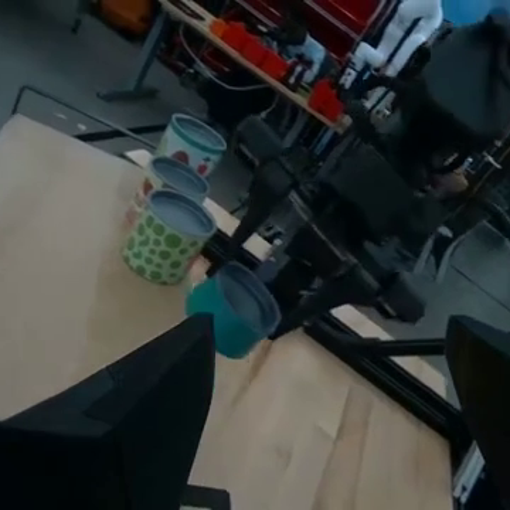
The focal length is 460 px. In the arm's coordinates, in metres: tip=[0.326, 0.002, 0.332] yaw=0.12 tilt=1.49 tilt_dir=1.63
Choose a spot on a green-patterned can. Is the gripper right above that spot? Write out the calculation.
Green-patterned can: at (173, 231)
Where the gripper would land: below the picture
Gap right in the picture ≈ -0.048 m
Gap up in the picture ≈ 0.257 m
Picture right, in the arm's axes = (cos(yaw), sin(yaw)) = (cos(0.12), sin(0.12)) = (0.993, 0.120)
Picture up, in the arm's axes = (-sin(yaw), cos(yaw)) = (-0.120, 0.993)
Move = gap right · picture right + gap up · picture up = -0.048 · (0.993, 0.120) + 0.257 · (-0.120, 0.993) = (-0.079, 0.249) m
New position = tip + move = (0.326, 0.002) + (-0.079, 0.249) = (0.247, 0.251) m
Distance to move = √((-0.079)² + 0.249²) = 0.261 m
Lined up (within 0.02 m)? 0.261 ≥ 0.02, so no
